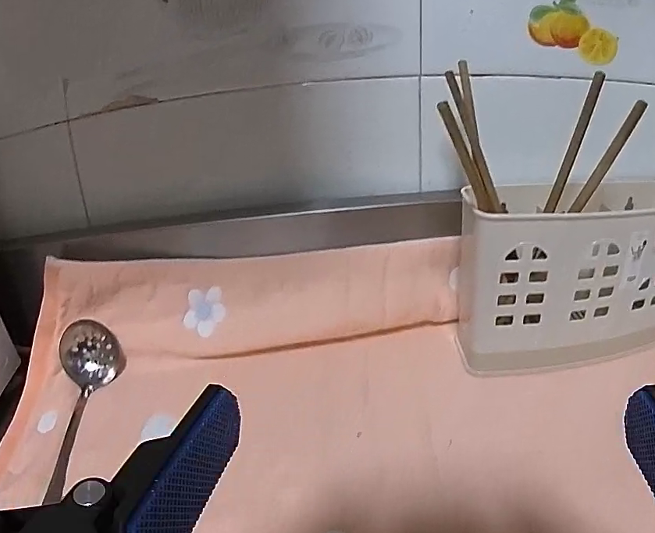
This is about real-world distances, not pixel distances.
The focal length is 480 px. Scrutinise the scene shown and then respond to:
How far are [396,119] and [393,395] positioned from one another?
0.23m

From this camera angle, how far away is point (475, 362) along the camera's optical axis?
373 mm

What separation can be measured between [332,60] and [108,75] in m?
0.20

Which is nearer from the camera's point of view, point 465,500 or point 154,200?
point 465,500

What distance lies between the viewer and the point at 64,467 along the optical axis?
0.32 m

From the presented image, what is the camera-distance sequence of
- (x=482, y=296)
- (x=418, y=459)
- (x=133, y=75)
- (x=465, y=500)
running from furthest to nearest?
(x=133, y=75) → (x=482, y=296) → (x=418, y=459) → (x=465, y=500)

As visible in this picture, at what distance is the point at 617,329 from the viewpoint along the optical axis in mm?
350

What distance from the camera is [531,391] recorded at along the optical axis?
13.66 inches

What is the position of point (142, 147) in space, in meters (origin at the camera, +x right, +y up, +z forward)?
(-0.173, 0.105, 0.410)

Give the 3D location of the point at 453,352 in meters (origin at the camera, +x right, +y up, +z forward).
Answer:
(0.108, -0.075, 0.403)

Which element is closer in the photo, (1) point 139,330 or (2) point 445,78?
(2) point 445,78

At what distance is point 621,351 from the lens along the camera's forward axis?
363 mm

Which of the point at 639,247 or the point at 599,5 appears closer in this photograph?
the point at 639,247

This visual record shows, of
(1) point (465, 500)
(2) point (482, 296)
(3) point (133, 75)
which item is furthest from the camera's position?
(3) point (133, 75)

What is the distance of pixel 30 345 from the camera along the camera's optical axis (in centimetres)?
44.5

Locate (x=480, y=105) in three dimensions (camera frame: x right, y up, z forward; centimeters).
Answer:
(13.3, 14.6, 39.9)

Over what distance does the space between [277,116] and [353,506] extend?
310mm

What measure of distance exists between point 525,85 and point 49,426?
0.52 metres

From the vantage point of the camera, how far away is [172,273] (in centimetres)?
42.7

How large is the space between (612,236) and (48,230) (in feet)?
1.71

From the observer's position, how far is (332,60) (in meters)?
0.38

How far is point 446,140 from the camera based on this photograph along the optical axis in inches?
16.33

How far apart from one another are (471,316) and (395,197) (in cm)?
13.2
